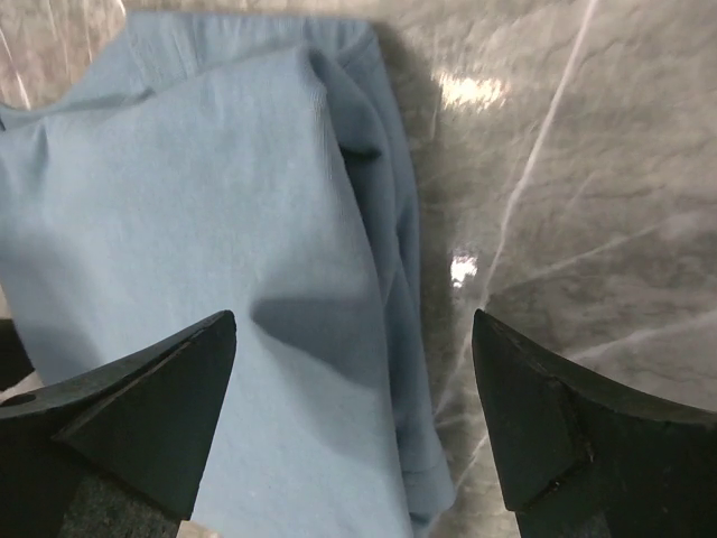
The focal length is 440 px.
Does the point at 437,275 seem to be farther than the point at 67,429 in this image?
Yes

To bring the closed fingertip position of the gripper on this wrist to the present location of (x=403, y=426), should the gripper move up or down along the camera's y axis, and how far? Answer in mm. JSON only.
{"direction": "down", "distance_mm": 39}

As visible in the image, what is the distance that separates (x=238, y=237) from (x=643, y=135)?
0.123 metres

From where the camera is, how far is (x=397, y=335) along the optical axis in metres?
0.152

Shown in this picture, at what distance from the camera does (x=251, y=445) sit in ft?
0.596

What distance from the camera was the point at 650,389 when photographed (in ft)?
0.433

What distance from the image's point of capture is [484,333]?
131mm

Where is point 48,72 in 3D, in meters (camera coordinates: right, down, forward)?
(-0.157, -0.096, 0.215)

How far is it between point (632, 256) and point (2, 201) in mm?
288

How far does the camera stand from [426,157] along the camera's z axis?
0.458ft

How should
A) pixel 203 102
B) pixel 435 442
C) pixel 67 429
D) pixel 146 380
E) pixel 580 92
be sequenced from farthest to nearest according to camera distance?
pixel 435 442
pixel 203 102
pixel 580 92
pixel 146 380
pixel 67 429

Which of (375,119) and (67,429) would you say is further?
(375,119)

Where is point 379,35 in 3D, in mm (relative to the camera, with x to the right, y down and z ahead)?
(4, -70, 133)

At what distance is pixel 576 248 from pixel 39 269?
0.265 m

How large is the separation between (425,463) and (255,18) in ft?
0.551

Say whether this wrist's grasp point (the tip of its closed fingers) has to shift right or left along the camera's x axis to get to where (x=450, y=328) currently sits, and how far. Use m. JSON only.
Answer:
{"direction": "right", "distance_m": 0.035}

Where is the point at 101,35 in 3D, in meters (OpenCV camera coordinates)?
(-0.116, -0.100, 0.189)

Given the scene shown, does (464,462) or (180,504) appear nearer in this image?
(180,504)

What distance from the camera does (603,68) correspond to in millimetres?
110

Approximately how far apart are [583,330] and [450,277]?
0.044 m

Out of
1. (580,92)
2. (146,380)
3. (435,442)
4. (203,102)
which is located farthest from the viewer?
(435,442)

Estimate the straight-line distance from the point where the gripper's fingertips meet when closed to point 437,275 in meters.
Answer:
0.033

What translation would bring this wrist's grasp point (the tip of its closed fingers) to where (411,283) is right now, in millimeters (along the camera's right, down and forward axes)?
(20, -13, 2)

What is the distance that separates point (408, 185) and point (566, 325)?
6.6cm

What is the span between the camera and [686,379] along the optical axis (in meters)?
0.126

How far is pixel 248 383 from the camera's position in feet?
0.562

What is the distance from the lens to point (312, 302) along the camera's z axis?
0.140 m
